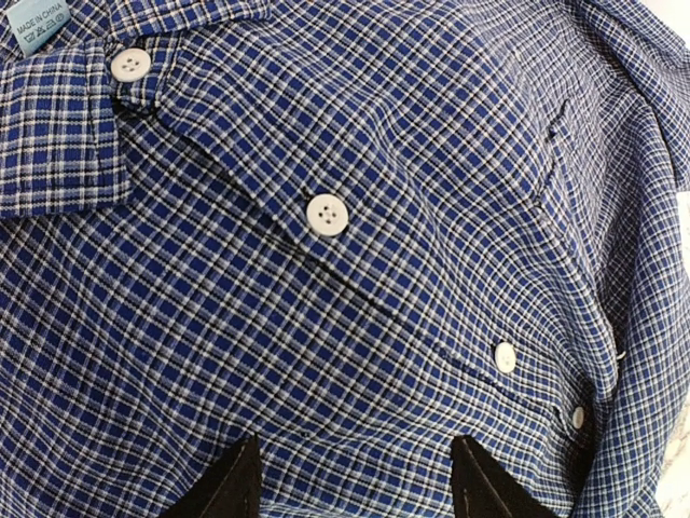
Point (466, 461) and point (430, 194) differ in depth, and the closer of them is point (466, 461).
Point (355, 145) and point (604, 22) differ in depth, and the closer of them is point (355, 145).
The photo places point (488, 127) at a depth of 10 cm.
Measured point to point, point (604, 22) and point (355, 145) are 22 cm apart.
